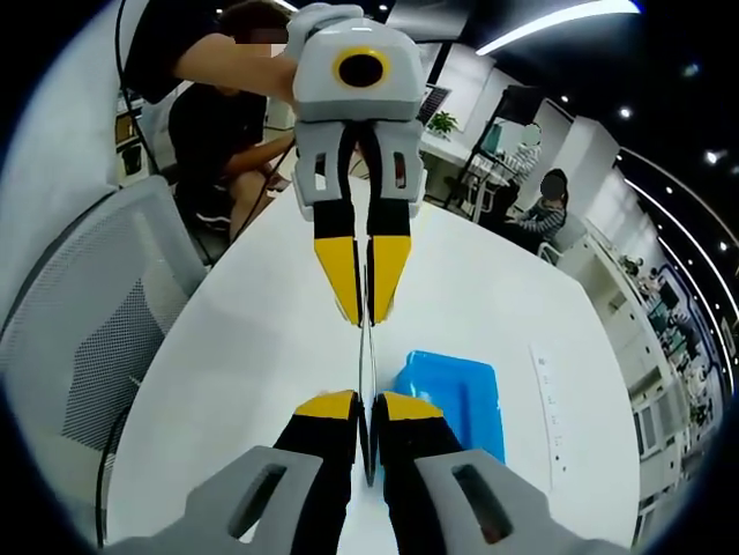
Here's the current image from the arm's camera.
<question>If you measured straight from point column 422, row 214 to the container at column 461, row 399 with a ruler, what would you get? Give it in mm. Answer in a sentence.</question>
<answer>The real-world distance between point column 422, row 214 and the container at column 461, row 399 is approximately 487 mm.</answer>
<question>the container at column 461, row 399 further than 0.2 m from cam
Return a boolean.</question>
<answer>true</answer>
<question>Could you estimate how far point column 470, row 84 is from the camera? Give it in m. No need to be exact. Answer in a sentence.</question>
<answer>From where the picture was taken, point column 470, row 84 is about 2.85 m away.</answer>
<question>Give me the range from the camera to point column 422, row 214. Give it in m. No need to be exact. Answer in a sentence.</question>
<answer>The depth of point column 422, row 214 is 0.63 m.</answer>
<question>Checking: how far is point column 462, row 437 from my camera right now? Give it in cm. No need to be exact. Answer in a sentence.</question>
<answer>Along the camera's viewing axis, point column 462, row 437 is 24 cm out.</answer>
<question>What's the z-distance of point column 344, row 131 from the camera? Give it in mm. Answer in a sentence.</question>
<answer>The camera is separated from point column 344, row 131 by 132 mm.</answer>
